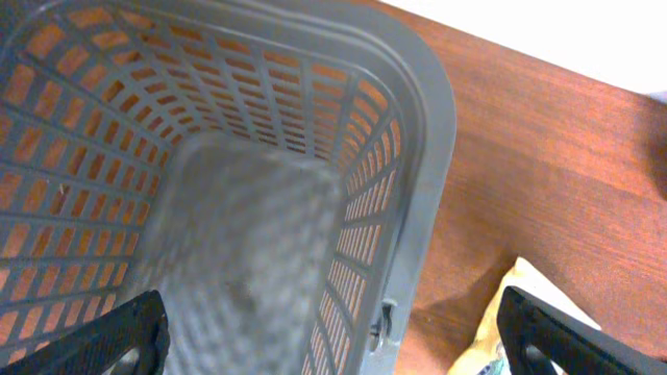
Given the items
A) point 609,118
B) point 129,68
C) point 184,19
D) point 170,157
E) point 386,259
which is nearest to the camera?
point 386,259

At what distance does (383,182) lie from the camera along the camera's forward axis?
0.232 m

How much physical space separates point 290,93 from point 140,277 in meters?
0.299

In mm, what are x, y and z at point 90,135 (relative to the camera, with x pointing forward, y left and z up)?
(314, 229, 49)

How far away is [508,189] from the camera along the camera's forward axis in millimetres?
468

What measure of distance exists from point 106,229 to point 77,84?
155 millimetres

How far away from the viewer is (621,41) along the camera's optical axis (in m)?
0.428

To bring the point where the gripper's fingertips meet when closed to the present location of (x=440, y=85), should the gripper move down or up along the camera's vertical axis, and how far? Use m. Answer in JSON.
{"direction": "up", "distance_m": 0.089}

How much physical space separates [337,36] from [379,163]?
0.109m

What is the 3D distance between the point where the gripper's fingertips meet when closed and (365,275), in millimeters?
101

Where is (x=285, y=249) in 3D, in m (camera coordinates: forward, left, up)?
(0.420, 0.062, -0.076)

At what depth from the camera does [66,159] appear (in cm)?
28.4

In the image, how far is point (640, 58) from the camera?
44.2 cm

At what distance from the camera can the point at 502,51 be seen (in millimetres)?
502

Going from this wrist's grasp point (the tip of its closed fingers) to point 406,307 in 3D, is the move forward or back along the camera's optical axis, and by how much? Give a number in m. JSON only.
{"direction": "forward", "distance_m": 0.070}

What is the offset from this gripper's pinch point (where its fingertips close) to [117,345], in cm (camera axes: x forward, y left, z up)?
(-2.1, 4.7, -0.1)

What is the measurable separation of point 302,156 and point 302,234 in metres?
0.099

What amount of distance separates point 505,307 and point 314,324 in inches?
13.56

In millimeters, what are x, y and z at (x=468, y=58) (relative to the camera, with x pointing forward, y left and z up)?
(500, -199, 193)

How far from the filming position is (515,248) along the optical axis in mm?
455

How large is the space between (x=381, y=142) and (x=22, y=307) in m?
0.323

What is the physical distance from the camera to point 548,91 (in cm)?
49.2

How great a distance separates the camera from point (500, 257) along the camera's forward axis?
1.484 feet

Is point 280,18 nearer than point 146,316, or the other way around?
point 146,316

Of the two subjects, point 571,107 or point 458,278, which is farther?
point 571,107

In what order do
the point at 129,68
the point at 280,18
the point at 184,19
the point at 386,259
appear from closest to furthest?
1. the point at 386,259
2. the point at 280,18
3. the point at 184,19
4. the point at 129,68

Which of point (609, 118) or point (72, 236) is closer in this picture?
point (72, 236)
